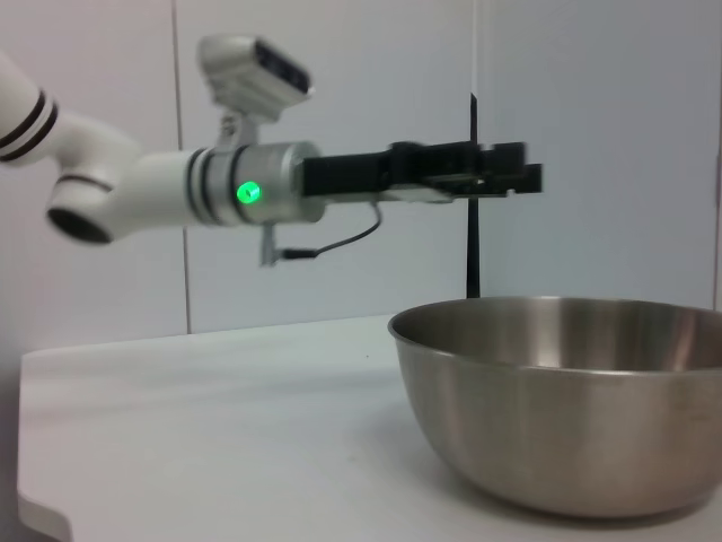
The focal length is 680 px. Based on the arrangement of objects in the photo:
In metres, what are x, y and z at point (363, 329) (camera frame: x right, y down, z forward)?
(-0.007, 0.076, 0.915)

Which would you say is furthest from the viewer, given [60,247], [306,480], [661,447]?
[60,247]

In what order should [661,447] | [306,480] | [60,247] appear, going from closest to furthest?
[661,447], [306,480], [60,247]

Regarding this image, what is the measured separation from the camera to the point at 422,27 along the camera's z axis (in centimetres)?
96.4

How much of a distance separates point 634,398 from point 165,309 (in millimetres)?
666

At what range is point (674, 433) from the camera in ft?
1.14

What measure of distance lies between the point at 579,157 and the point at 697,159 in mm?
173

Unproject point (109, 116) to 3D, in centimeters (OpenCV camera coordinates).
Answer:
(-30.7, -18.5, 81.8)

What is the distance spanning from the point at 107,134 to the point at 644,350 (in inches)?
17.64

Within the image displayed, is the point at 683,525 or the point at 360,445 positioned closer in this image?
the point at 683,525

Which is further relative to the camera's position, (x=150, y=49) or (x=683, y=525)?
(x=150, y=49)

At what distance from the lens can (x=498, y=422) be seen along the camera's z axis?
37.4 centimetres

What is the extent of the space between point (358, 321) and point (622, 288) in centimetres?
35.5

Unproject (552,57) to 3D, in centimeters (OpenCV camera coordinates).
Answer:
(23.2, -27.3, 87.2)

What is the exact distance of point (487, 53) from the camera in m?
0.99

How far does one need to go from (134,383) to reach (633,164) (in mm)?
585

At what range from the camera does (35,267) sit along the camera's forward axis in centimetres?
81.1

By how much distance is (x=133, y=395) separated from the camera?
0.65m

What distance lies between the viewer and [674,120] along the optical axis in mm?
717

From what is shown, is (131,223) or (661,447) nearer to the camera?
(661,447)

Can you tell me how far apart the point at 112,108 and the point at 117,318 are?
255 millimetres

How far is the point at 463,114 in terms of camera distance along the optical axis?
3.325ft

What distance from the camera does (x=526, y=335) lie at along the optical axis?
1.765 feet
